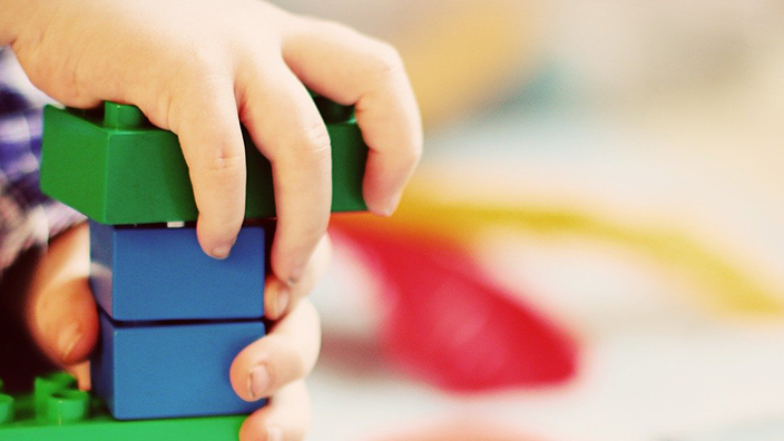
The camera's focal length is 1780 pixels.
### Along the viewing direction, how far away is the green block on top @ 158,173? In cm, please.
33.8

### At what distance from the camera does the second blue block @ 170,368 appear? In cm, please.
35.5

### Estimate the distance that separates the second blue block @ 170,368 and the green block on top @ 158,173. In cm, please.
4.2

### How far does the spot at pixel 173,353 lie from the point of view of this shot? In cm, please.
35.5

